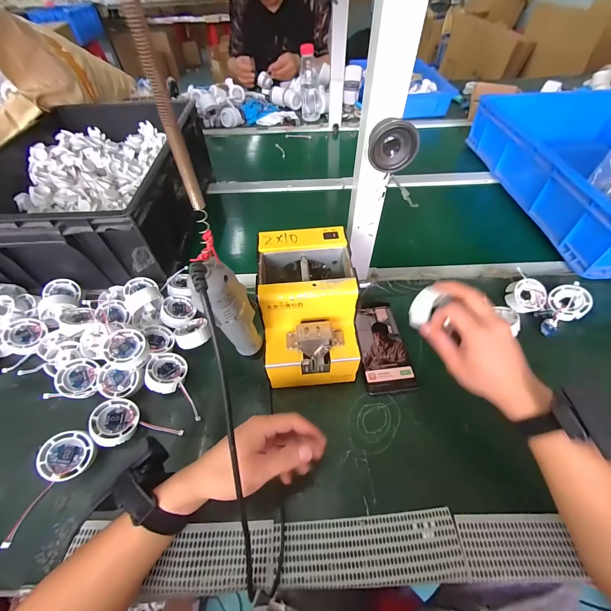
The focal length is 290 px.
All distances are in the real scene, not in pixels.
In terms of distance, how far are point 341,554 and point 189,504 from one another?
0.553 ft

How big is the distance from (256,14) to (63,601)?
1.739m

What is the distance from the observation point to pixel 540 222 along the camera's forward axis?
0.615 meters

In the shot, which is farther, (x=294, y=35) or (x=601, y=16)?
(x=601, y=16)

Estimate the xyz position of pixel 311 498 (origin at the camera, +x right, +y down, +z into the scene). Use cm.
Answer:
(0.8, 23.0, 34.8)

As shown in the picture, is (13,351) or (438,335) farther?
(13,351)

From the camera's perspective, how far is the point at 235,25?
1262 mm

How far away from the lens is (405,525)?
325 millimetres

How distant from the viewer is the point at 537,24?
5.663 ft

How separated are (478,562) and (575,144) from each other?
1.123m

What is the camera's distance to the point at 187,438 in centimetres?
39.2

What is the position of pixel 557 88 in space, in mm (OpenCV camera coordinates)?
(876, -755, 1010)

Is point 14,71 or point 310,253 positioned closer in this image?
point 310,253

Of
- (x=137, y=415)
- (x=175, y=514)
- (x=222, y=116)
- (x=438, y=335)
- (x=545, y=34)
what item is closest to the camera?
(x=175, y=514)

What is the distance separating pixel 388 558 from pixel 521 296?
1.413 feet

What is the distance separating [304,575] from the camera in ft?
0.991

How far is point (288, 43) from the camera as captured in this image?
4.186ft

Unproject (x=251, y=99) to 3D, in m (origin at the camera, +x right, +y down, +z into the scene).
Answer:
(-0.194, -0.748, 1.060)

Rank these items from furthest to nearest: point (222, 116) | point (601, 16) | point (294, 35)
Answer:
point (601, 16) → point (294, 35) → point (222, 116)

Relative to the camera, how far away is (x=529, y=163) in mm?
637

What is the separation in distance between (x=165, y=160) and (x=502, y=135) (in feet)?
2.554

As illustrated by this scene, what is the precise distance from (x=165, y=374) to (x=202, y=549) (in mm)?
215

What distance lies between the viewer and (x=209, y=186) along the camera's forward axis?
0.758 m
